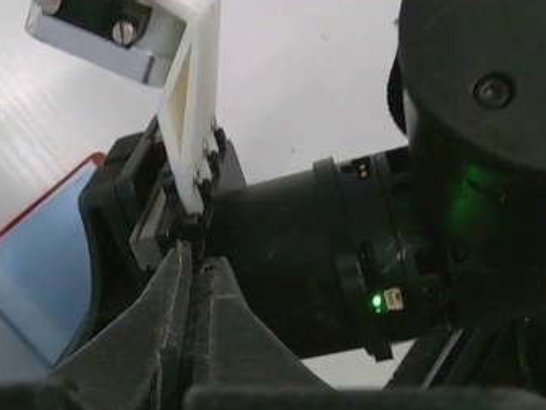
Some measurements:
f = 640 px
Is distance camera to the spot at pixel (355, 94) smaller than 220 mm?
=> no
Is the spot at pixel (512, 127) less than 70 mm from the camera?
=> no
Distance of the spot at pixel (88, 85) from the lens?
=> It's roughly 296 mm from the lens.
